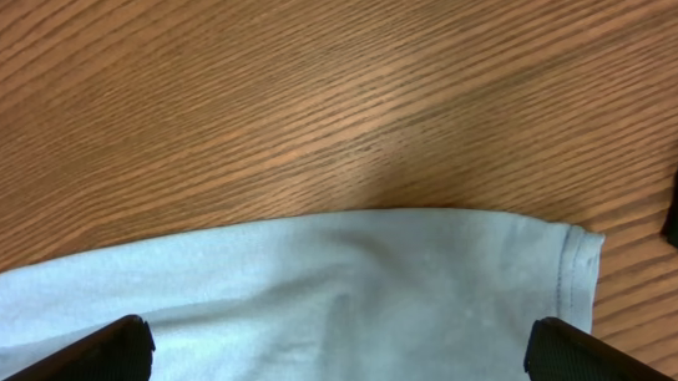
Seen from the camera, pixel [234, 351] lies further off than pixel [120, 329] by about 15.1 centimeters.
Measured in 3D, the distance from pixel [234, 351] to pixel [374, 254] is 9.9 centimeters.
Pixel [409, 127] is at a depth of 21.8 centimeters.
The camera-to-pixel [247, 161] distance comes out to 23.1 centimeters.
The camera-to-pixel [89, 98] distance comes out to 24.2 centimeters.
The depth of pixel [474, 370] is 21.7 centimeters.
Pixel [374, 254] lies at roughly 22.3 centimeters from the camera.
